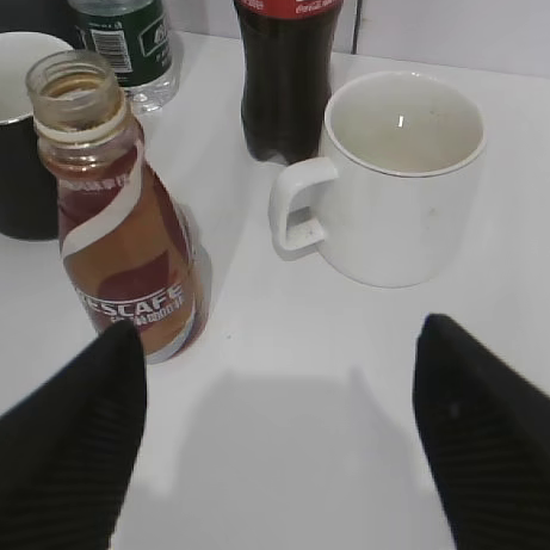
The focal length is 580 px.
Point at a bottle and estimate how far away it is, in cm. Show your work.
Location: (123, 230)
Edge pixels: (60, 230), (160, 182)
Apparent size = √((160 - 60)² + (230 - 182)²) = 111 px
Actual size ≈ 4.0 cm
Distance = focal length × actual size / apparent size = 580 × 4.0 / 111 = 20.9 cm
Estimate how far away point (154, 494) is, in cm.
25.3
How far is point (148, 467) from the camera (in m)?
0.260
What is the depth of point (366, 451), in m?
0.260
